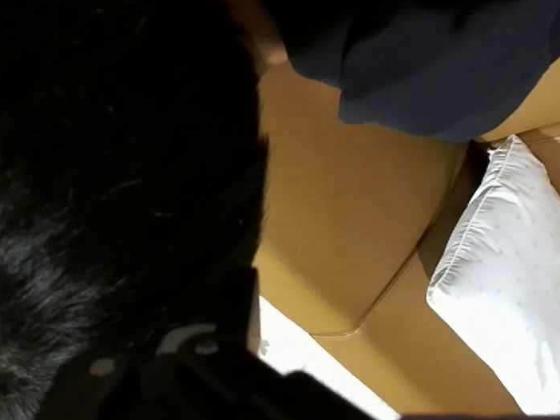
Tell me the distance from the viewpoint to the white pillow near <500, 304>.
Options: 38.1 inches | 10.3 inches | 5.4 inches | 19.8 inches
38.1 inches
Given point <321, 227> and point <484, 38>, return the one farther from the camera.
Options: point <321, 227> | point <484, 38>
point <321, 227>
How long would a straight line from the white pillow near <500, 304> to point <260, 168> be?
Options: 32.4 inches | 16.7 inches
32.4 inches
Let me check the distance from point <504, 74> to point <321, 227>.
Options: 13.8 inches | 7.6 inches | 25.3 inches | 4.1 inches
25.3 inches
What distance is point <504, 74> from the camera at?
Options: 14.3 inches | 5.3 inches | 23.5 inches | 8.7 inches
14.3 inches
